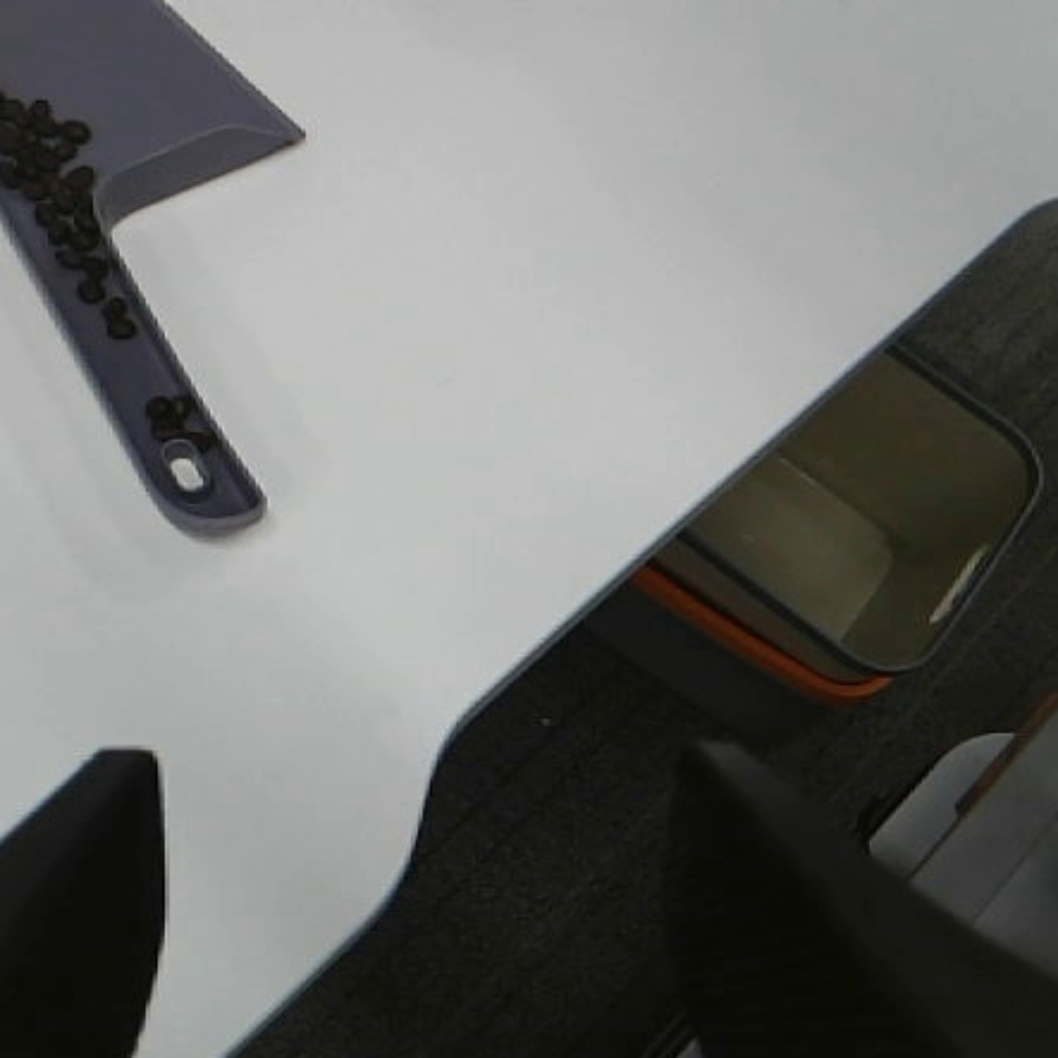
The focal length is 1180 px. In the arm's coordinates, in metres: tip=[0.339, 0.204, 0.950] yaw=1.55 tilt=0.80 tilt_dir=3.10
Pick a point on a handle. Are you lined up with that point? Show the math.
Handle: at (177, 421)
Spot straight below the gripper: (352, 1044)
Gap right in the image ≈ -0.068 m
Gap up in the image ≈ 0.174 m
Image right, in the arm's axes = (cos(yaw), sin(yaw)) = (cos(1.55), sin(1.55)) = (0.021, 1.000)
Image up, in the arm's axes = (-sin(yaw), cos(yaw)) = (-1.000, 0.021)
Move = gap right · image right + gap up · image up = -0.068 · (0.021, 1.000) + 0.174 · (-1.000, 0.021) = (-0.175, -0.064) m
Goal = tip + move = (0.339, 0.204) + (-0.175, -0.064) = (0.164, 0.140) m
Length of the move = √((-0.175)² + (-0.064)²) = 0.186 m
Lined up (within 0.02 m)? 0.186 ≥ 0.02, so no
